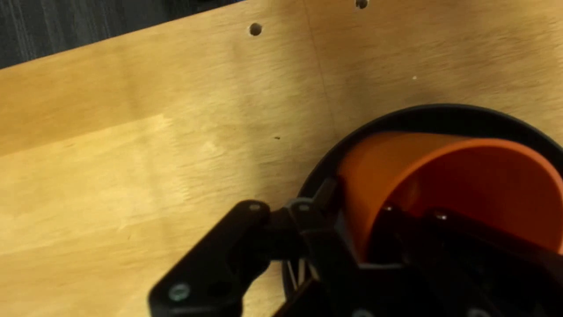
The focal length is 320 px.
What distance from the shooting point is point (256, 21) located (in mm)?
246

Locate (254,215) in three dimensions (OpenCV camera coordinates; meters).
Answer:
(-0.010, 0.020, 0.118)

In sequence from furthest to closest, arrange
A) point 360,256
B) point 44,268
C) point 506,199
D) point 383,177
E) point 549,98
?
point 44,268
point 549,98
point 506,199
point 383,177
point 360,256

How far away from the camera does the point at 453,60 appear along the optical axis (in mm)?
236

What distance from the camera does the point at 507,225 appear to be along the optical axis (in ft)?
0.50

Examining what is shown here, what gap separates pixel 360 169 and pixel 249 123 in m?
0.12

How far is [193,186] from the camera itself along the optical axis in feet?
0.81

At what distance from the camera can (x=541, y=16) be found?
0.763 ft

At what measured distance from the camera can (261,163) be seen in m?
0.24

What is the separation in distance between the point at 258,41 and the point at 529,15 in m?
0.20

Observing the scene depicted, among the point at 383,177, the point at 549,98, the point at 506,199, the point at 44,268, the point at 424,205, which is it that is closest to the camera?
the point at 383,177

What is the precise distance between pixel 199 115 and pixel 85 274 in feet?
0.50

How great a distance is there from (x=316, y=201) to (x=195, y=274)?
6.0 cm

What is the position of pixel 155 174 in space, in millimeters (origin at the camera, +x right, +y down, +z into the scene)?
(-98, 11, 250)

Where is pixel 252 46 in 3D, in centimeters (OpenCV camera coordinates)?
(-2.3, -8.6, 24.7)

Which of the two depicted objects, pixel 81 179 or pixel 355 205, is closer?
pixel 355 205

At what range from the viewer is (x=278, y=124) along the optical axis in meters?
0.24

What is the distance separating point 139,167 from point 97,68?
0.277ft

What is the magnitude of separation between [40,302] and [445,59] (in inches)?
14.25

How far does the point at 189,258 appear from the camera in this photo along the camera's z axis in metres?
0.10

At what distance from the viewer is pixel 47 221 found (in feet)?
0.84

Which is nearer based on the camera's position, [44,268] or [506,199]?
[506,199]

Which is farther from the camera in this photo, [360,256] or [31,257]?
[31,257]
